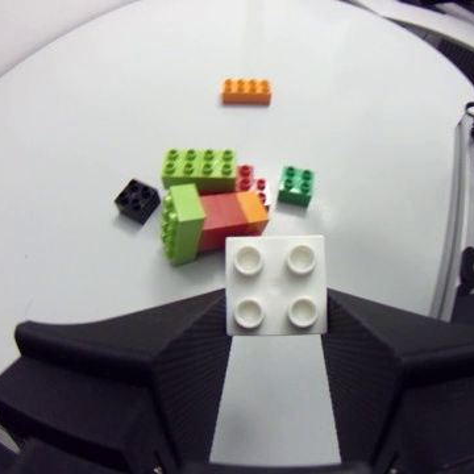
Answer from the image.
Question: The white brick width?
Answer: The white brick: about 1.3 inches.

